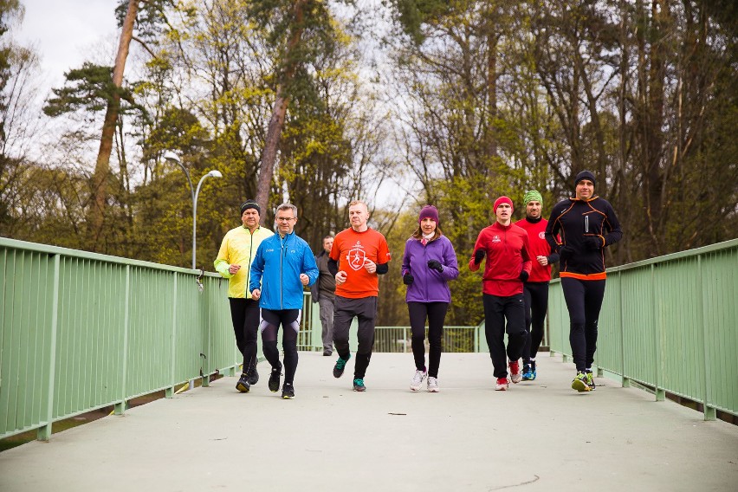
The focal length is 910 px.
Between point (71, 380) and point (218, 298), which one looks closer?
point (71, 380)

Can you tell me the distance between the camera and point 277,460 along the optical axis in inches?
201

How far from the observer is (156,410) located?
7625 mm

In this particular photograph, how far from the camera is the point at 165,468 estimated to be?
484 centimetres

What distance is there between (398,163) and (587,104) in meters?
15.2

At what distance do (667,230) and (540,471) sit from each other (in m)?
20.3

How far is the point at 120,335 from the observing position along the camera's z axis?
7.03 m

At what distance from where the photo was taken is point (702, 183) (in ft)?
77.7

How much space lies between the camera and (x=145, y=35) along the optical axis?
34875mm

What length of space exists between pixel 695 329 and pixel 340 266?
3.84m

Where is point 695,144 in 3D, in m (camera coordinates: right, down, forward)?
(7.99, -2.49, 22.30)

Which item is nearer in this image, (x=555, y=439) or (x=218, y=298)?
(x=555, y=439)

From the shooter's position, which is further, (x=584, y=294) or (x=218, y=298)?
(x=218, y=298)

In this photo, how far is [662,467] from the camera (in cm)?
487

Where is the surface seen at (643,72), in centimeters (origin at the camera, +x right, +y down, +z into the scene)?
(656, -416, 2184)

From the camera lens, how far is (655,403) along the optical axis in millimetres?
8047

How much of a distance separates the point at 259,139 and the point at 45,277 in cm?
3188

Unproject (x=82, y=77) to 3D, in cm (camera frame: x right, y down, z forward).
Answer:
(-1019, -600, 3250)

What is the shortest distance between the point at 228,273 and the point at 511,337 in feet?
10.00

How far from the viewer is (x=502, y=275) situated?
9484 millimetres

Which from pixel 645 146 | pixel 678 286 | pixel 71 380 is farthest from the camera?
pixel 645 146

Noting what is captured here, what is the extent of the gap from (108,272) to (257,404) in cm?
199

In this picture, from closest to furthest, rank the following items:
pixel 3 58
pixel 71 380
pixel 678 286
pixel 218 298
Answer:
pixel 71 380, pixel 678 286, pixel 218 298, pixel 3 58
